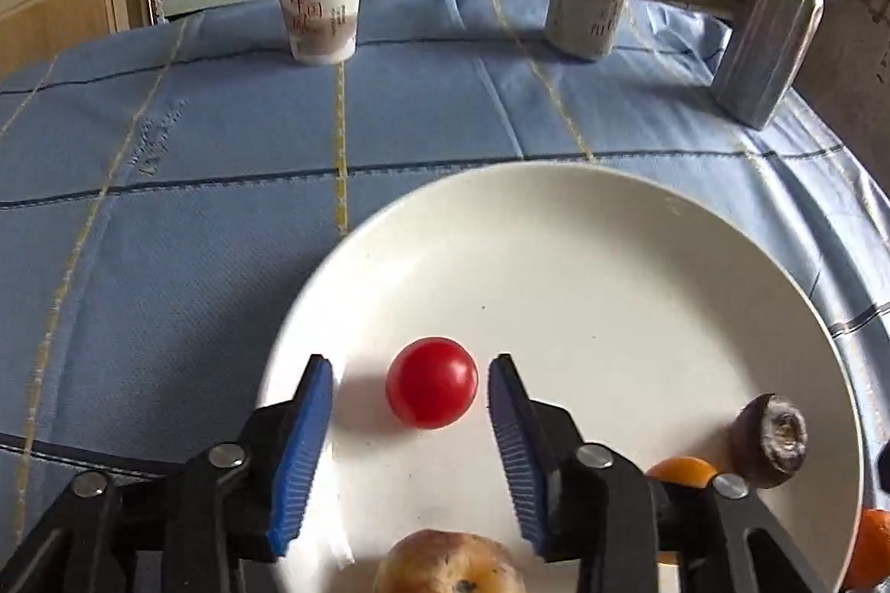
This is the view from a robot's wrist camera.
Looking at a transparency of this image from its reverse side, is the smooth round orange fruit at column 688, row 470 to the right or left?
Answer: left
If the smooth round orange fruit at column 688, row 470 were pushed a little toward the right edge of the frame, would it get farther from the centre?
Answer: yes
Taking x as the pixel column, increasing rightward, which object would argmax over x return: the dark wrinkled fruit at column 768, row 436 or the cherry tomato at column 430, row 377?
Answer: the dark wrinkled fruit
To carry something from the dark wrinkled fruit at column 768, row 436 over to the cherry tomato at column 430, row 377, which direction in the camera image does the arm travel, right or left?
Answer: left
